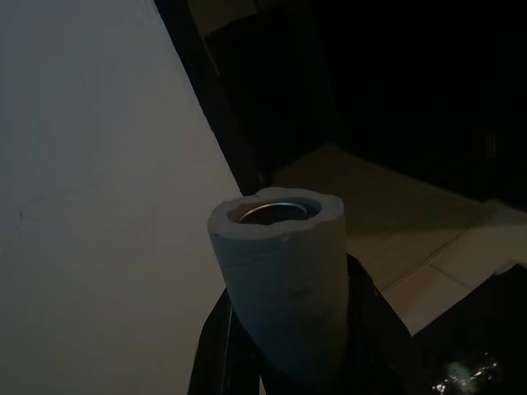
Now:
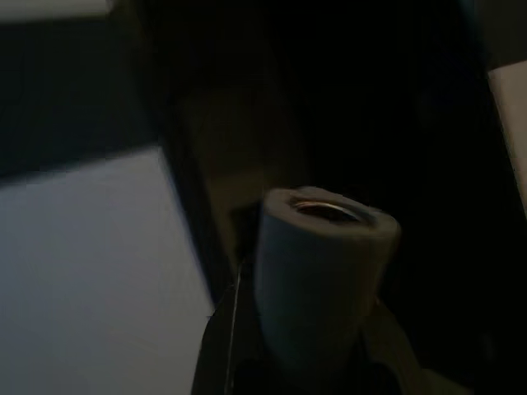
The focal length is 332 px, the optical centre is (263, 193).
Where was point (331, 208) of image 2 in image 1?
on the gripper
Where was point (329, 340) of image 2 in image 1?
on the gripper
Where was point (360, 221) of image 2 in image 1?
on the gripper
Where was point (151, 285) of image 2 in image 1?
[40, 21]
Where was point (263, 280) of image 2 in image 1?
on the gripper
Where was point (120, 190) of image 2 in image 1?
out of view
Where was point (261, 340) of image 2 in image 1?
on the gripper
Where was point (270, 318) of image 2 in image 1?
on the gripper
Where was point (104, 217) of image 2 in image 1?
out of view
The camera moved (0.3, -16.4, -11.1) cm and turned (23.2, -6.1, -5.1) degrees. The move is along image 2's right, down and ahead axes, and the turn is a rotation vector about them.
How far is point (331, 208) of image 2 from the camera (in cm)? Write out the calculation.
Match in image 1: it moves with the camera, so can't triangulate
Depth by eye ≈ 7.3 cm
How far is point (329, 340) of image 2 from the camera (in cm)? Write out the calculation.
Match in image 1: it moves with the camera, so can't triangulate
Depth by eye ≈ 6.3 cm
